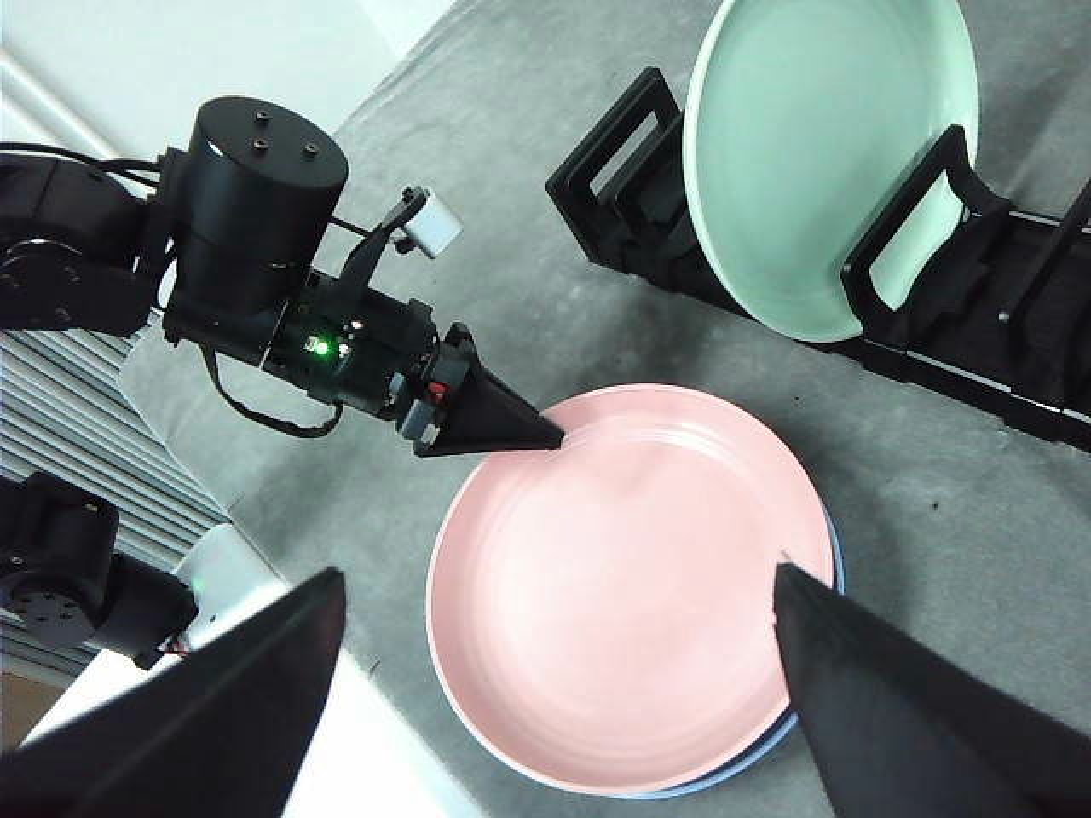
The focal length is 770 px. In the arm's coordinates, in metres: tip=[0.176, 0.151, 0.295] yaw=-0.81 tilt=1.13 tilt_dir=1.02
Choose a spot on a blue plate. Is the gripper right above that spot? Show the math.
Blue plate: pixel (733, 767)
Where the gripper would land: below the picture
Offset right in the picture: about -0.045 m
Offset up in the picture: about 0.037 m
Picture right, in the arm's axes = (cos(yaw), sin(yaw)) = (cos(-0.81), sin(-0.81)) = (0.689, -0.724)
Picture up, in the arm's axes = (-sin(yaw), cos(yaw)) = (0.724, 0.689)
Move = offset right * picture right + offset up * picture up = -0.045 * (0.689, -0.724) + 0.037 * (0.724, 0.689) = (-0.004, 0.058) m
Goal = tip + move = (0.176, 0.151) + (-0.004, 0.058) = (0.172, 0.209) m
Length of the move = sqrt((-0.004)^2 + 0.058^2) = 0.058 m
Lined up (within 0.02 m)? 0.058 >= 0.02, so no
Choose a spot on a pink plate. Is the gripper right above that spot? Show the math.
Pink plate: pixel (631, 581)
Where the gripper would land: below the picture
Offset right in the picture: about -0.087 m
Offset up in the picture: about 0.134 m
Picture right, in the arm's axes = (cos(yaw), sin(yaw)) = (cos(-0.81), sin(-0.81)) = (0.689, -0.724)
Picture up, in the arm's axes = (-sin(yaw), cos(yaw)) = (0.724, 0.689)
Move = offset right * picture right + offset up * picture up = -0.087 * (0.689, -0.724) + 0.134 * (0.724, 0.689) = (0.037, 0.155) m
Goal = tip + move = (0.176, 0.151) + (0.037, 0.155) = (0.213, 0.306) m
Length of the move = sqrt(0.037^2 + 0.155^2) = 0.159 m
Lined up (within 0.02 m)? 0.159 >= 0.02, so no
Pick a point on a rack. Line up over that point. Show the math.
Rack: pixel (955, 326)
Where the gripper would land: below the picture
Offset right in the picture: about 0.104 m
Offset up in the picture: about 0.240 m
Picture right, in the arm's axes = (cos(yaw), sin(yaw)) = (cos(-0.81), sin(-0.81)) = (0.689, -0.724)
Picture up, in the arm's axes = (-sin(yaw), cos(yaw)) = (0.724, 0.689)
Move = offset right * picture right + offset up * picture up = 0.104 * (0.689, -0.724) + 0.240 * (0.724, 0.689) = (0.245, 0.090) m
Goal = tip + move = (0.176, 0.151) + (0.245, 0.090) = (0.421, 0.241) m
Length of the move = sqrt(0.245^2 + 0.090^2) = 0.261 m
Already lined up (within 0.02 m)? 0.261 >= 0.02, so no
